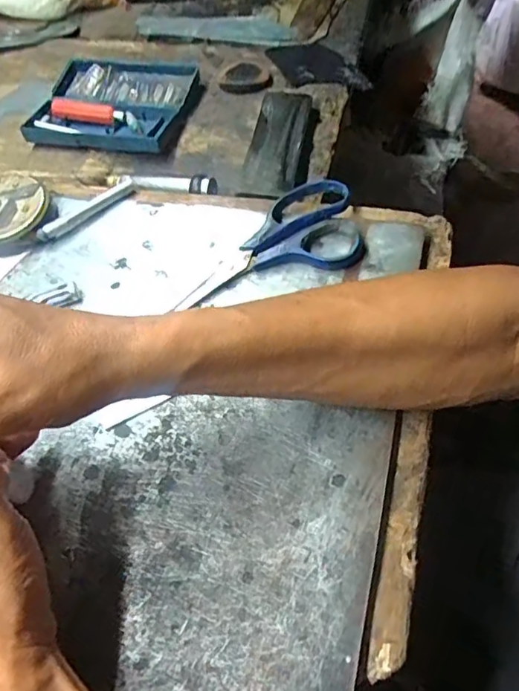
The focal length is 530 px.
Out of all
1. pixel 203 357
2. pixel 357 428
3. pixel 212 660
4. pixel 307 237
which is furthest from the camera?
pixel 307 237

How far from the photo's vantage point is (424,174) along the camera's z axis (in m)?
0.800

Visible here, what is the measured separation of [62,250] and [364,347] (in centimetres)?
29.0

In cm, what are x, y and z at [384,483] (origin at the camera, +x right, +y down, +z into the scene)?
(7.5, 8.2, 31.4)

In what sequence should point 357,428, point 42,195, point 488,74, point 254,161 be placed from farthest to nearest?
point 488,74 → point 254,161 → point 42,195 → point 357,428

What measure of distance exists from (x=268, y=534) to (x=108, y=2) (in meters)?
0.713

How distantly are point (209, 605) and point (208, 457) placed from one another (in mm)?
87

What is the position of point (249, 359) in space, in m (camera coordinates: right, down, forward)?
(-0.005, 0.007, 0.268)

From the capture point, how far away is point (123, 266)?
43.1cm

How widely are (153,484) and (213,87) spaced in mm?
444

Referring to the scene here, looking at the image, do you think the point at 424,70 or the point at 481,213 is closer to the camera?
the point at 424,70

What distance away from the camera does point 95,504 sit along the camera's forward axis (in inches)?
13.26

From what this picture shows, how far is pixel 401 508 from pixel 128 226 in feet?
1.015

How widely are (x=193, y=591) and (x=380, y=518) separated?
0.115m

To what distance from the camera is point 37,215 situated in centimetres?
44.0

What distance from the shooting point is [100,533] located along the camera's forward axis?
328 mm

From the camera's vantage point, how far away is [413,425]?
338 mm

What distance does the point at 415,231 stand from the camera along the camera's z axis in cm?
40.0

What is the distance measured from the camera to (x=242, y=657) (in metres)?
0.285

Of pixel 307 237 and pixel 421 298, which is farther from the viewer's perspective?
pixel 307 237

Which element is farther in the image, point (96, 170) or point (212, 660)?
point (96, 170)

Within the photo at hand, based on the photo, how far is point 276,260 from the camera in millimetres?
398

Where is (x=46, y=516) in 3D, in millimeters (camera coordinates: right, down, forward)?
(-136, 109, 338)
